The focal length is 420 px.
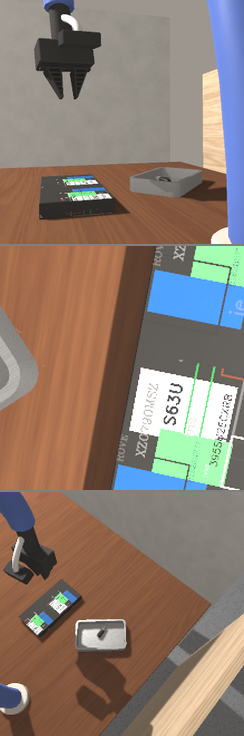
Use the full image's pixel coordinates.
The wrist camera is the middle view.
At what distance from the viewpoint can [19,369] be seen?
0.250 metres

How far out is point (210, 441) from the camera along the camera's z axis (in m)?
0.233

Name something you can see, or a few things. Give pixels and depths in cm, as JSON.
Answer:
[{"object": "box", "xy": [229, 372], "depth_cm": 22.9}]

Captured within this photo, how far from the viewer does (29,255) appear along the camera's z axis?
0.272m

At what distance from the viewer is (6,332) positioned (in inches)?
10.28

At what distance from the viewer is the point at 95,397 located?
26.8 centimetres

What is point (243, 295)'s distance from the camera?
22.5 cm
